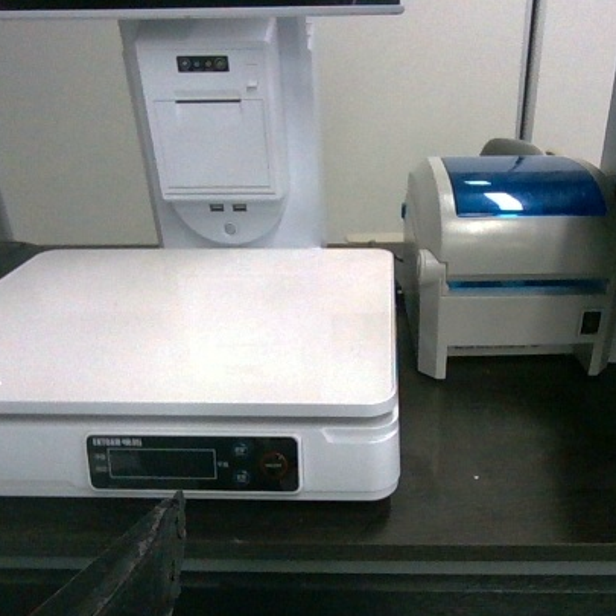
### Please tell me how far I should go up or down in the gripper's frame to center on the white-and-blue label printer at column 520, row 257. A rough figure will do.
Down: 10 cm

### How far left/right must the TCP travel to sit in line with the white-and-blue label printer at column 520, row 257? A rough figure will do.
Right: 11 cm

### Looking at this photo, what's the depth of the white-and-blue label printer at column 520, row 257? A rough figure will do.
51 cm

